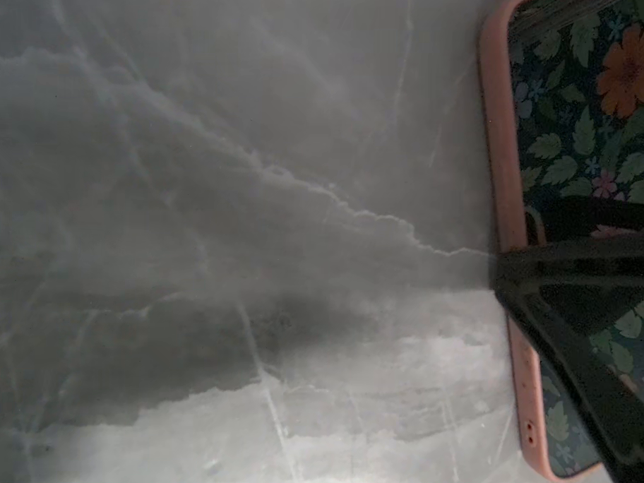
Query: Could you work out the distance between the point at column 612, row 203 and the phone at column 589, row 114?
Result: 1.1 in
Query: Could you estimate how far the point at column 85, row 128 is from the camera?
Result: 4.5 in
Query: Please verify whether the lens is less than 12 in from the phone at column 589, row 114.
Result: yes
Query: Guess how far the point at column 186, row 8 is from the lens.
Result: 4.8 in
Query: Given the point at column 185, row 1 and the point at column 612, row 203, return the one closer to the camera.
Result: the point at column 185, row 1
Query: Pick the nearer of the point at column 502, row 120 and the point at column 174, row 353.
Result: the point at column 174, row 353
